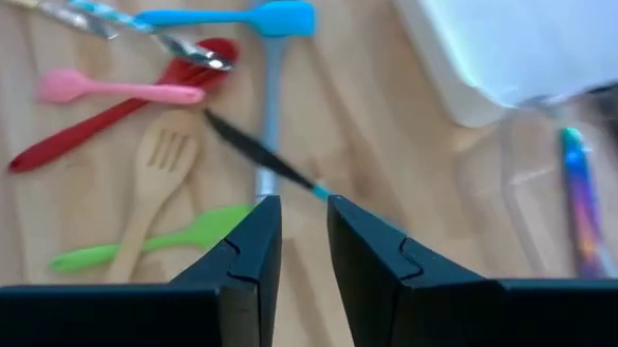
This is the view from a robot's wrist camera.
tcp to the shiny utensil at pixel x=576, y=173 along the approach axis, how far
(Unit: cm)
18.8

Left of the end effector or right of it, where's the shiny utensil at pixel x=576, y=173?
right

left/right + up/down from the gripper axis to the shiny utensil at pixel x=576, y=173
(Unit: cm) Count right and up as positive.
[26.0, -6.9]

